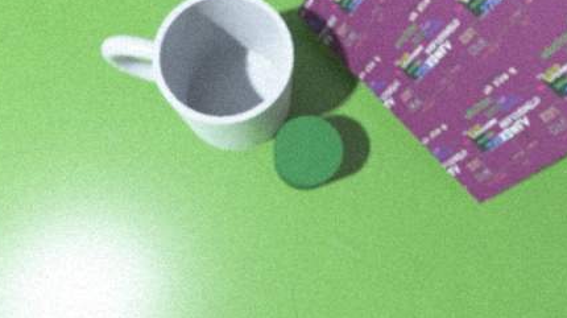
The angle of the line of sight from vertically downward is 8°.
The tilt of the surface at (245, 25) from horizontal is 90°.
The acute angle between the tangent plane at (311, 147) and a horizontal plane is 0°.
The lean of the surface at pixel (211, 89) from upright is 90°.
